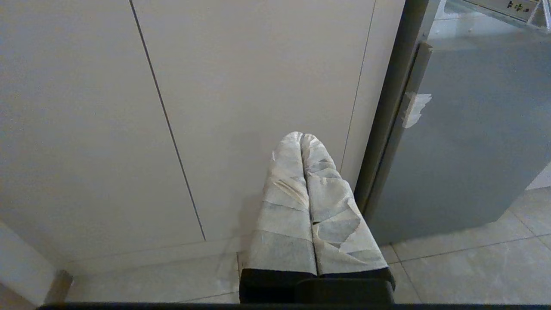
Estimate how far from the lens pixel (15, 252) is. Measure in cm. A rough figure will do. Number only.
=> 83
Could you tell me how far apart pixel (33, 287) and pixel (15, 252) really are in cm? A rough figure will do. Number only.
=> 14
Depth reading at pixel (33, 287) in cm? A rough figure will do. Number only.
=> 88
